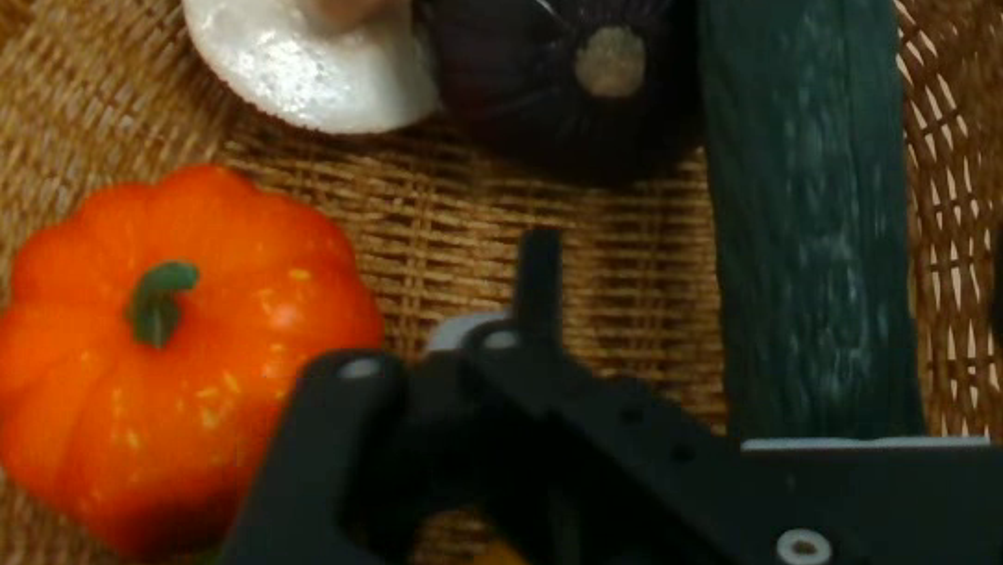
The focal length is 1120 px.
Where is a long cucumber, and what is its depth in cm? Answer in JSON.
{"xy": [802, 67], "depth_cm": 20.8}
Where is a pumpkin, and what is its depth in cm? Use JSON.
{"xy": [158, 356], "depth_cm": 22.9}
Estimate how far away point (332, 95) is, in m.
0.278
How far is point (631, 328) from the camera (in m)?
0.284
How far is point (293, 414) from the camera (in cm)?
12.5
